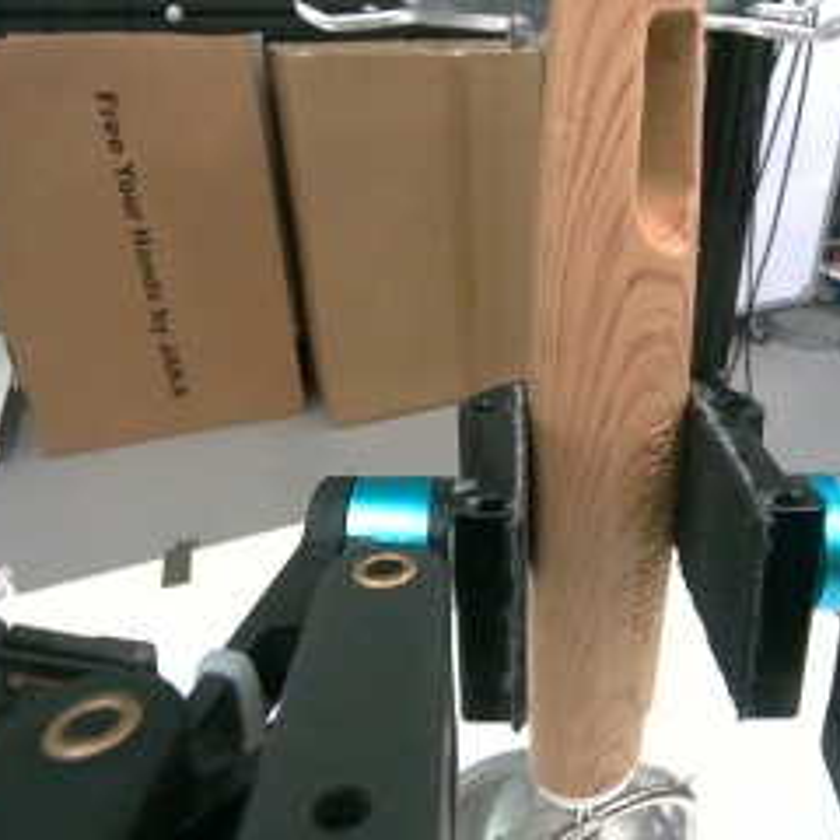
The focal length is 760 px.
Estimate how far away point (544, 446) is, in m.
0.100
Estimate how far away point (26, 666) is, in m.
0.280
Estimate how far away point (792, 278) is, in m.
2.620
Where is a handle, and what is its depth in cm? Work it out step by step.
Location: (614, 390)
Endpoints: (532, 415), (679, 423)
Span in pixels = √((679 − 532)² + (423 − 415)²) = 147 px
Real span ≈ 1.9 cm
Distance = focal length × real span ÷ span in pixels = 760 × 1.9 ÷ 147 = 9.8 cm
